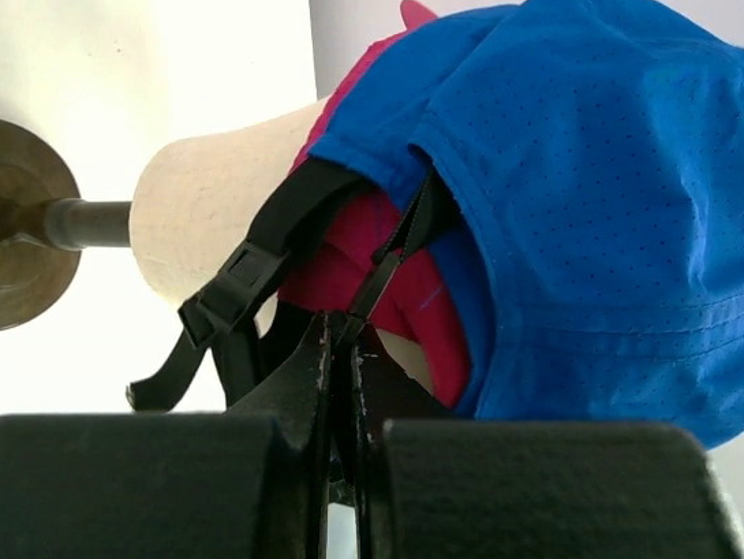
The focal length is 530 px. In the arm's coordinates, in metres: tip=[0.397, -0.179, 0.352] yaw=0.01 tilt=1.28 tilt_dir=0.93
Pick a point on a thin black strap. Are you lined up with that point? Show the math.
Thin black strap: pixel (417, 222)
Where the gripper would land, going straight down: (285, 317)
Gap right in the image ~ -0.009 m (measured parallel to the ground, though from here the point appears right of the landing spot)
Gap up in the image ~ 0.027 m
Image right, in the arm's axes = (cos(yaw), sin(yaw)) = (cos(0.01), sin(0.01)) = (1.000, 0.010)
Image up, in the arm's axes = (-sin(yaw), cos(yaw)) = (-0.010, 1.000)
Move = gap right * image right + gap up * image up = -0.009 * (1.000, 0.010) + 0.027 * (-0.010, 1.000) = (-0.009, 0.027) m
New position = tip + move = (0.397, -0.179) + (-0.009, 0.027) = (0.388, -0.152) m
Distance to move = sqrt((-0.009)**2 + 0.027**2) = 0.028 m
Lined up (within 0.02 m)? 0.028 >= 0.02, so no
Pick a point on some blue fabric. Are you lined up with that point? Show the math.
Blue fabric: pixel (602, 170)
Where the gripper would land, going straight down: (285, 317)
Gap right in the image ~ 0.011 m
Gap up in the image ~ 0.039 m
Image right, in the arm's axes = (cos(yaw), sin(yaw)) = (cos(0.01), sin(0.01)) = (1.000, 0.010)
Image up, in the arm's axes = (-sin(yaw), cos(yaw)) = (-0.010, 1.000)
Move = gap right * image right + gap up * image up = 0.011 * (1.000, 0.010) + 0.039 * (-0.010, 1.000) = (0.011, 0.039) m
New position = tip + move = (0.397, -0.179) + (0.011, 0.039) = (0.408, -0.140) m
Distance to move = sqrt(0.011**2 + 0.039**2) = 0.041 m
Lined up (within 0.02 m)? 0.041 >= 0.02, so no
